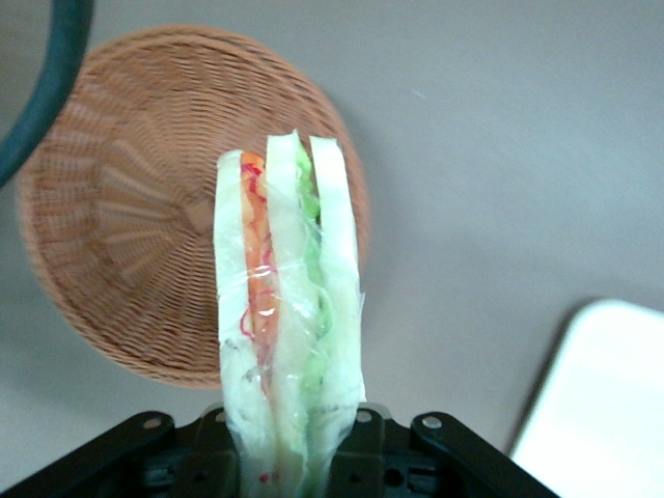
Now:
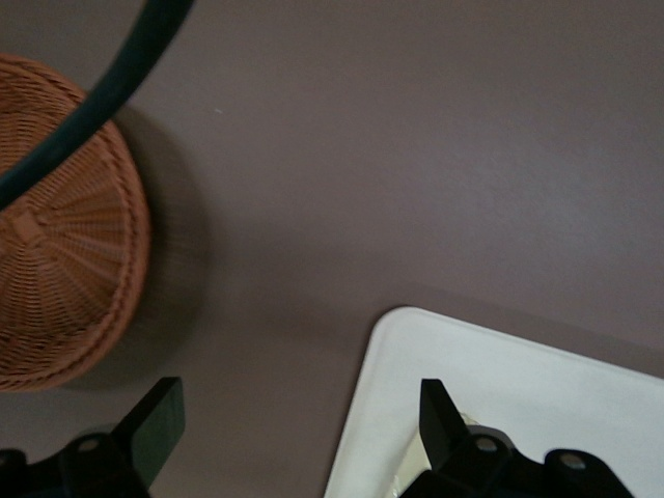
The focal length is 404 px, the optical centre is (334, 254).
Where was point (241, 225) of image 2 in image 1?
[435, 217]
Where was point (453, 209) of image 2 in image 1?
out of view
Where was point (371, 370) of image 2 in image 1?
[561, 363]
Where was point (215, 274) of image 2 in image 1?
[402, 267]
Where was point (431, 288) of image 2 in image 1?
[630, 284]
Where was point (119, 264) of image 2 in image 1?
hidden
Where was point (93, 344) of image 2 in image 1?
hidden
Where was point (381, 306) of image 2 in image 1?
[575, 300]
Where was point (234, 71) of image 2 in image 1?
[440, 50]
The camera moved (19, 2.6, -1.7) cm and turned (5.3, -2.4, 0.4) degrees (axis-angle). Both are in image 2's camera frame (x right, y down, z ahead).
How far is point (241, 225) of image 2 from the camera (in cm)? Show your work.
In image 1: (435, 217)
Lens distortion: small
With the camera's turn undone = (435, 217) rotated by (-5.3, 2.4, -0.4) degrees = (453, 254)
Parallax in x = 453 − 241 = 212 px
Pixels from centre = 453 − 334 = 119 px
Depth = (focal length × move right − pixels from centre × move ahead) ÷ parallax = (404 × 19 − 119 × (-1.7)) ÷ 212 = (7676 − (-202.3)) ÷ 212 = 7878.3 ÷ 212 = 37.2 cm
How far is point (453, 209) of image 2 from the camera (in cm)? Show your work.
In image 1: out of view, so can't triangulate
Estimated depth ≈ 34.3 cm
